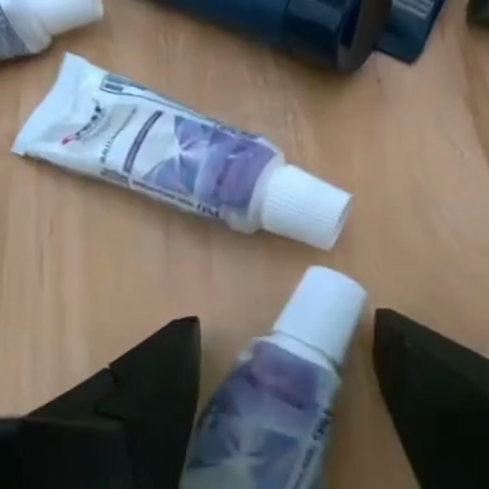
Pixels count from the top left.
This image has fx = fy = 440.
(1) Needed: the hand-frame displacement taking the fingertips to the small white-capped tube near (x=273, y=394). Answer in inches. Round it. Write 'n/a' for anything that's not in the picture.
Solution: left by 0, down by 0, back by 1
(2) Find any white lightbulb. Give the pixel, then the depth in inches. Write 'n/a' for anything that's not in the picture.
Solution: n/a
